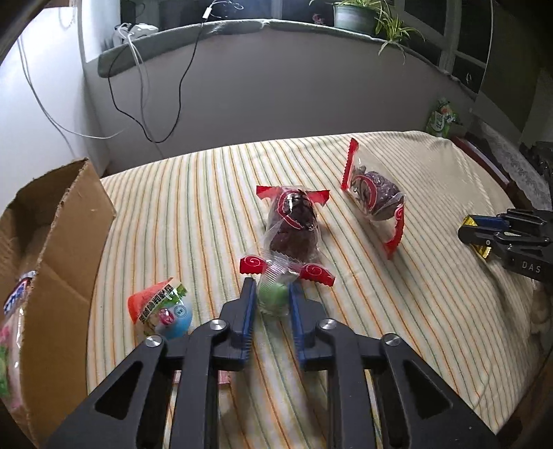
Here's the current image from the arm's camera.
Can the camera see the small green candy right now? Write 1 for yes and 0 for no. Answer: 1
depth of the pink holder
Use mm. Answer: I don't see a pink holder.
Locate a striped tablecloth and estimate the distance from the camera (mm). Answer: (x=207, y=214), 163 mm
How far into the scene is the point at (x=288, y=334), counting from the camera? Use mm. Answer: Somewhere near 109 mm.
